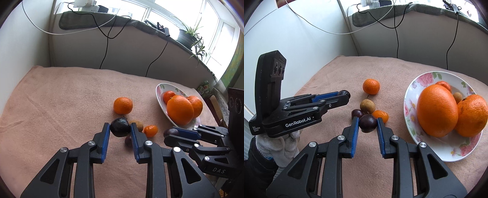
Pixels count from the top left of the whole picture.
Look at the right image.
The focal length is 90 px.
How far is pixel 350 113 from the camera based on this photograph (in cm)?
19.6

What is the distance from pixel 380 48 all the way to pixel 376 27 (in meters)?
0.11

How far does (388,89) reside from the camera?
0.21 m

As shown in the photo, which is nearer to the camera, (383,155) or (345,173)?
(383,155)

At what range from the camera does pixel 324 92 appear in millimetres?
268

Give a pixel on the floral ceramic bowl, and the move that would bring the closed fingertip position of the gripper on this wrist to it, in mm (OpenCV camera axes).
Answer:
(424,79), offset (117, -71, 34)

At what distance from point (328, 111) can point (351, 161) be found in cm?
13.4

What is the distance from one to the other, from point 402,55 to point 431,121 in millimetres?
380

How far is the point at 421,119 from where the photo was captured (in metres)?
0.11

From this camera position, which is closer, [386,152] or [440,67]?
[386,152]

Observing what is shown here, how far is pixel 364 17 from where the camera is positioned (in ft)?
1.07

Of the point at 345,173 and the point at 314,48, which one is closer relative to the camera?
the point at 345,173

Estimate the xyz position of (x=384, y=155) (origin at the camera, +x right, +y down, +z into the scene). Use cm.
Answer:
(1.5, 4.9, 6.5)

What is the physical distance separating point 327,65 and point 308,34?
0.18 m

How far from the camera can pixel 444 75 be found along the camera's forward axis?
0.494 ft

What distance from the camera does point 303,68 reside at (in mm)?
313

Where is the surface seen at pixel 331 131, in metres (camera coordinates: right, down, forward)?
(-0.072, 0.073, 0.173)

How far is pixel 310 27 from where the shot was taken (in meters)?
0.26
